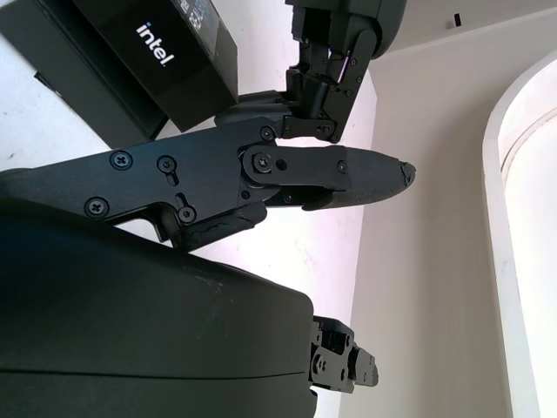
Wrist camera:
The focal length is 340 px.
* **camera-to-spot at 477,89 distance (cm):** 102
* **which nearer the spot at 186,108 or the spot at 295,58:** spot at 186,108
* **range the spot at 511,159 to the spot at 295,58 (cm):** 63
